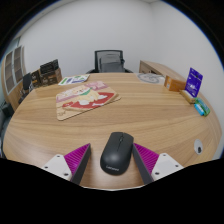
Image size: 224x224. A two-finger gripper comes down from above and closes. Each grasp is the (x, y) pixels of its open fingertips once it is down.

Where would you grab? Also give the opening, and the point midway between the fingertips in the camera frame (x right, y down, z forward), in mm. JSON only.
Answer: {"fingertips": [[100, 147], [135, 156]], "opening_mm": 84, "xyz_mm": [13, 92, 181]}

